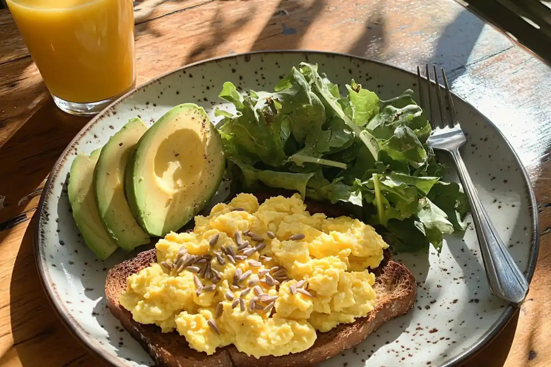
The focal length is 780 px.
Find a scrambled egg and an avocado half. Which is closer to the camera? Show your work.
Scrambled egg: at (259, 277), depth ~ 39.2 cm
Avocado half: at (174, 169), depth ~ 45.0 cm
Depths: 39.2 < 45.0
Closer: scrambled egg
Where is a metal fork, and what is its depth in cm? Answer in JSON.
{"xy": [485, 228], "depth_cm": 41.9}
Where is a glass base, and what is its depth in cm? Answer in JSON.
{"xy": [83, 107], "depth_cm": 51.7}
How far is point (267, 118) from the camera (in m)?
0.452
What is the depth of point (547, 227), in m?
0.449
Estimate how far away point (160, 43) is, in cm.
58.6
